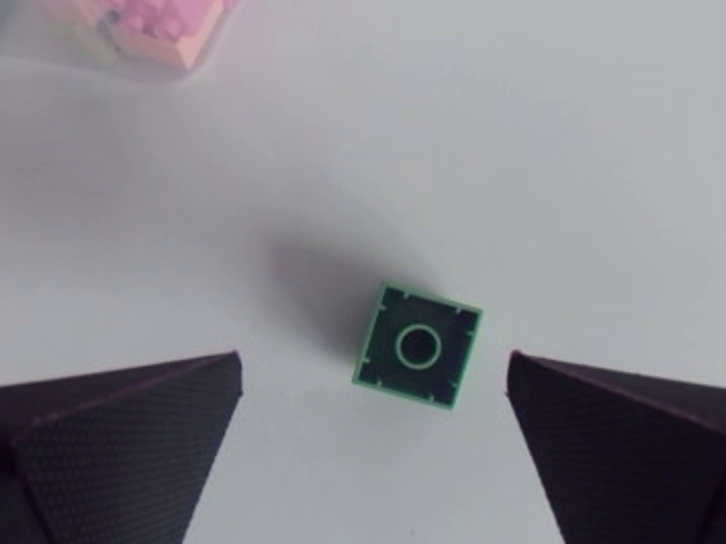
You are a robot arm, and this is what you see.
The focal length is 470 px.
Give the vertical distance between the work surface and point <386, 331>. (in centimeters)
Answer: Its height is 2 cm.
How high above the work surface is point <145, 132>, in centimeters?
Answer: It's 0 cm up.
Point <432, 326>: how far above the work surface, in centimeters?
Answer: Its height is 2 cm.
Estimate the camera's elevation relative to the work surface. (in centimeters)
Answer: The camera is at 16 cm.
